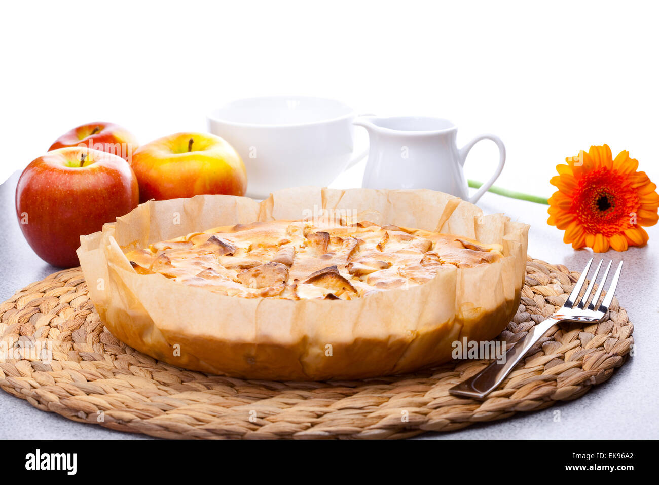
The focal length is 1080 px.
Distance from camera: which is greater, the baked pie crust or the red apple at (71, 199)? the red apple
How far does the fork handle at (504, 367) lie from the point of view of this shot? 56.6 cm
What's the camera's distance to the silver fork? 60.0 cm
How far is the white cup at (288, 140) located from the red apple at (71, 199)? 19.6 cm
